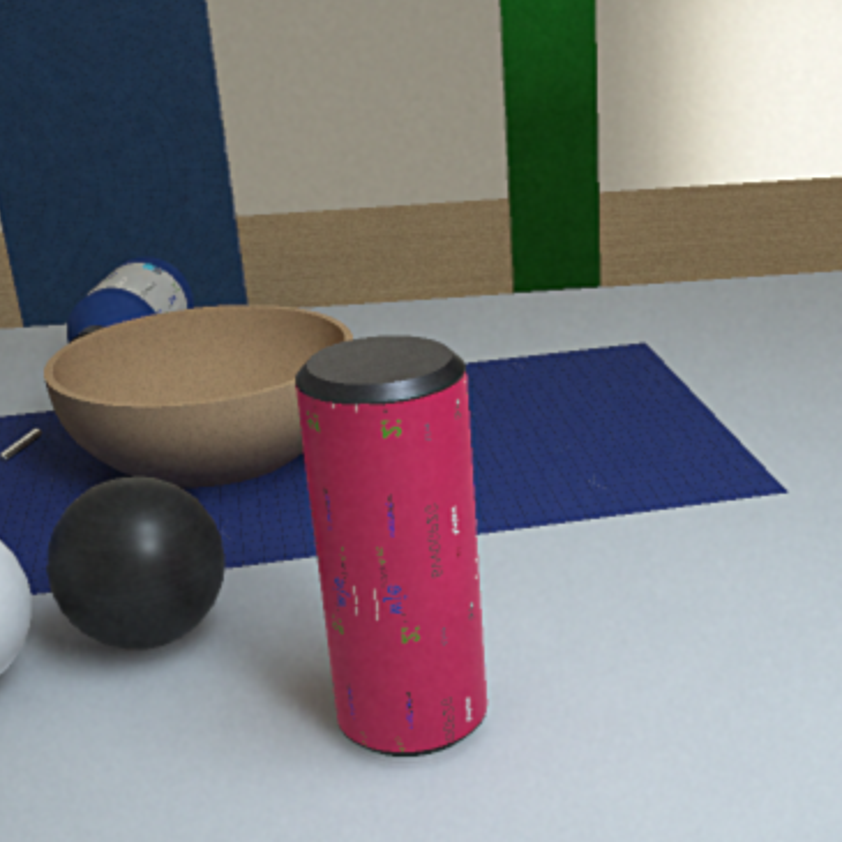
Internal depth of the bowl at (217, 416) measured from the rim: 51 mm
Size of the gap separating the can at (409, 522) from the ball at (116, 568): 66 mm
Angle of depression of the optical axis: 22°
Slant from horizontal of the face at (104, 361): 80°
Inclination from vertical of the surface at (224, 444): 20°
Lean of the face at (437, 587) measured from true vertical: 0°
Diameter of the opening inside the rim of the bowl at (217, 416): 145 mm
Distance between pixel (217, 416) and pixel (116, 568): 144 mm
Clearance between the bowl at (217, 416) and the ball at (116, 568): 78 mm
